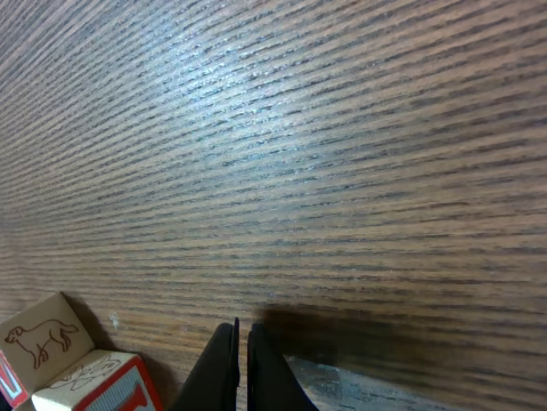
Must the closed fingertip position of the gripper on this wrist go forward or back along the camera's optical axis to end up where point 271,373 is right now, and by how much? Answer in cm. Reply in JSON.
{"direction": "back", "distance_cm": 2.8}

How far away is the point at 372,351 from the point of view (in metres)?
0.084

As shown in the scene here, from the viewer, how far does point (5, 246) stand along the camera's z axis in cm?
16.5

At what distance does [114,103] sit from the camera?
0.323 feet

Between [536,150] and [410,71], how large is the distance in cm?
2.2

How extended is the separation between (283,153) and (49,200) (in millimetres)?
101

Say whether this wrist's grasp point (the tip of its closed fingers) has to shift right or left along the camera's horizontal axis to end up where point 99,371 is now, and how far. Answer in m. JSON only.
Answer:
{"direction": "left", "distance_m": 0.054}

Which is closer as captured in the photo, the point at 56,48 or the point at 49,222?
the point at 56,48

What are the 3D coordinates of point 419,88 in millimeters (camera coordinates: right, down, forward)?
(24, -19, 63)

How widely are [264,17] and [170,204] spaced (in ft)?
0.176

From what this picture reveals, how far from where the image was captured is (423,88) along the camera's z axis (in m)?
0.063

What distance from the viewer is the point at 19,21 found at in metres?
0.107

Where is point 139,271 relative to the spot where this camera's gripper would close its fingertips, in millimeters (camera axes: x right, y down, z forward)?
(-36, -13, 23)

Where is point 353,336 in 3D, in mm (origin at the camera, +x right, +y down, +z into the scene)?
(18, 30, 85)

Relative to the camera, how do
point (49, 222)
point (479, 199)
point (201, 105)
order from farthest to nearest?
point (49, 222) → point (201, 105) → point (479, 199)

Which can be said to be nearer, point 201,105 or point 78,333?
point 201,105

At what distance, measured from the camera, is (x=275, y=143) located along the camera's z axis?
0.079m

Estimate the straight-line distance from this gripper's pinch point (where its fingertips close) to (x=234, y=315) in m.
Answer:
0.009

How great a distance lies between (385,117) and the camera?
0.067 metres

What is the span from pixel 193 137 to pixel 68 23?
1.99 inches

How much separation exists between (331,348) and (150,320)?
2.57 inches

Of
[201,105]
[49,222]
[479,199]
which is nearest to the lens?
[479,199]

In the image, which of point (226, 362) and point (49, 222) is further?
point (49, 222)

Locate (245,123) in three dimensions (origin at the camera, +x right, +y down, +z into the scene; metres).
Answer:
(-0.006, -0.018, 0.081)

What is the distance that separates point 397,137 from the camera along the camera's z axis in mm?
67

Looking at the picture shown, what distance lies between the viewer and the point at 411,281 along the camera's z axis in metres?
0.075

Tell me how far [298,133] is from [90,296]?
111 mm
